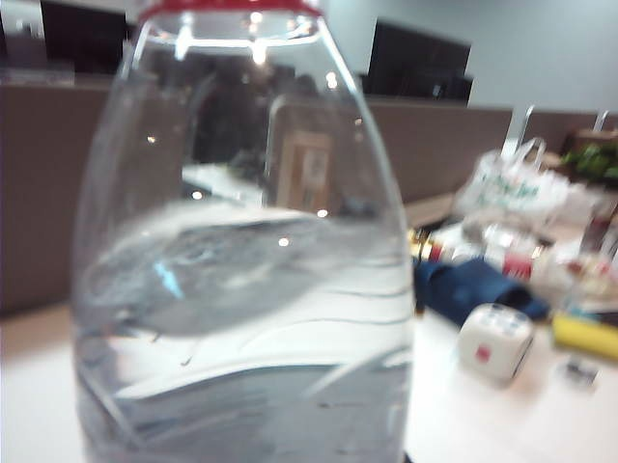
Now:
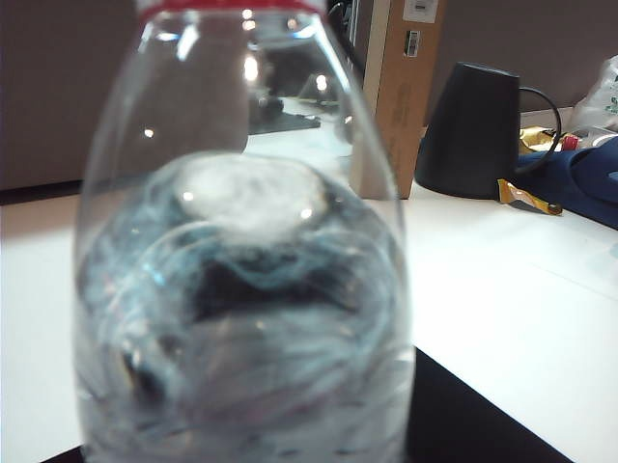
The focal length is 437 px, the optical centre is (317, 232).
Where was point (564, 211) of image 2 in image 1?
[425, 311]
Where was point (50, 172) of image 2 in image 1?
[5, 303]
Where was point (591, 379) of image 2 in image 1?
out of view
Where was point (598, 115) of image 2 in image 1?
[469, 207]
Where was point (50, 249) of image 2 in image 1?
[13, 384]
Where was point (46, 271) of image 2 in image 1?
[14, 409]
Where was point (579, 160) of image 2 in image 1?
[436, 277]
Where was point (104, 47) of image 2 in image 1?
[59, 203]
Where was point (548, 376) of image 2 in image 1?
out of view
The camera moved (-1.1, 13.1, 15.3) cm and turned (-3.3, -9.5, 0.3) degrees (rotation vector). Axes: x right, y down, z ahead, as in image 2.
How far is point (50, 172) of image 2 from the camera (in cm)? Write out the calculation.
Match in image 1: (5, 303)
Lens distortion: small
With the camera's turn undone = (5, 303) rotated by (3.3, 9.5, -0.3) degrees = (106, 273)
Parallax in y = 273 - 172 = 101 px
Pixels from centre = 273 - 232 = 41 px
Depth = (focal length * move down - pixels from centre * move ahead) / parallax = (437 * 13.1 - 41 * 15.3) / 101 = (5724.7 - 627.3) / 101 = 5097.4 / 101 = 50.5 cm
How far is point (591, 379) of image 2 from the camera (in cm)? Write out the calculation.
Match in image 1: out of view, so can't triangulate
Estimated depth ~ 29.9 cm
